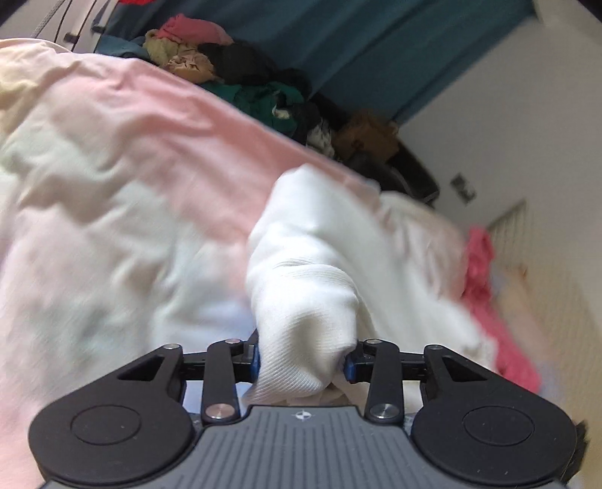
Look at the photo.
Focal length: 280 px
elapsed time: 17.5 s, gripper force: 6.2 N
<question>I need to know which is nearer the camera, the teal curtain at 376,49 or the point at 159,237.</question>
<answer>The point at 159,237.</answer>
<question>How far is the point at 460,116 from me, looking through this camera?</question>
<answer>Approximately 132.2 cm.</answer>
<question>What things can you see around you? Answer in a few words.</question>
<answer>Bedding, clothes, a curtain and a wall</answer>
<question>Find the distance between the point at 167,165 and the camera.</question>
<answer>Approximately 18.9 cm.</answer>
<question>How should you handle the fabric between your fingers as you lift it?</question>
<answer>Keep a firm but gentle grip and lift it slowly so the fabric doesn't slip or snag.</answer>
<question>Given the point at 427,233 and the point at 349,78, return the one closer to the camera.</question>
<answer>The point at 427,233.</answer>
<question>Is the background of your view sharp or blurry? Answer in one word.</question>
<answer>Blurry</answer>
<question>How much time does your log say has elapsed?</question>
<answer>The elapsed time is 17.5 s.</answer>
